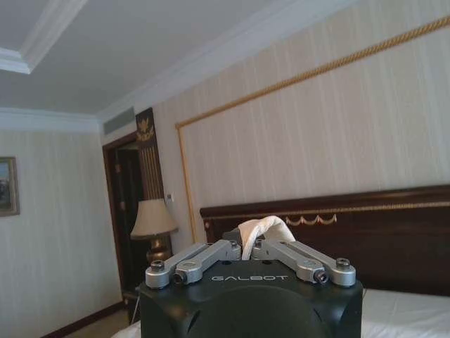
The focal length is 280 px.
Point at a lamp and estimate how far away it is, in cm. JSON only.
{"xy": [154, 219], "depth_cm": 244.7}
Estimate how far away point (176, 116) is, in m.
2.630
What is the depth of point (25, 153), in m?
2.993
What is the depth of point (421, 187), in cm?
139.1
